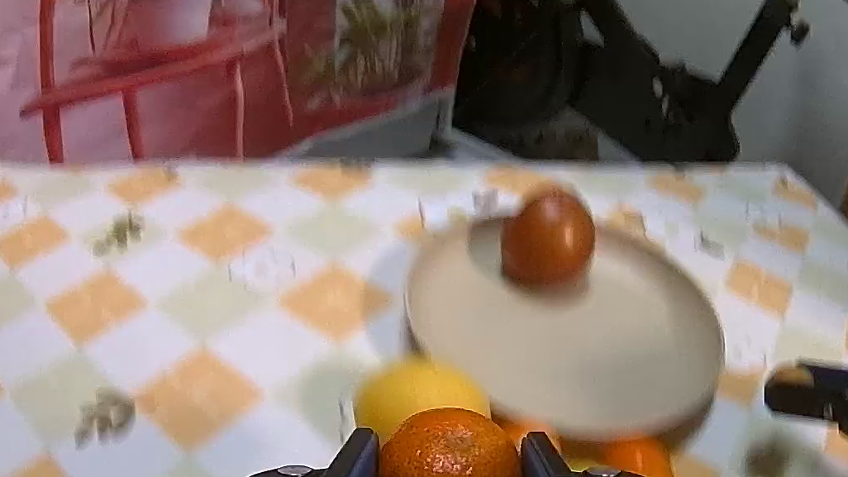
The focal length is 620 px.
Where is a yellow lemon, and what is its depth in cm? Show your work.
Location: (410, 387)
Opposite edges: (353, 411), (472, 380)
Size in the image = sqrt((472 - 353)^2 + (411 - 380)^2) = 123 px
Physical size: about 5.5 cm
Distance from the camera = focal length * physical size / size in the image = 620 * 5.5 / 123 = 27.7 cm
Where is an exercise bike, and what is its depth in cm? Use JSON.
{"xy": [530, 58], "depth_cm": 133.7}
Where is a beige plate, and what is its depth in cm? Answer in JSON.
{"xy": [621, 353], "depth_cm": 36.8}
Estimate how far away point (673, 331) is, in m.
0.384
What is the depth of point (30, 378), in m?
0.297
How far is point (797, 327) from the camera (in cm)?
41.0
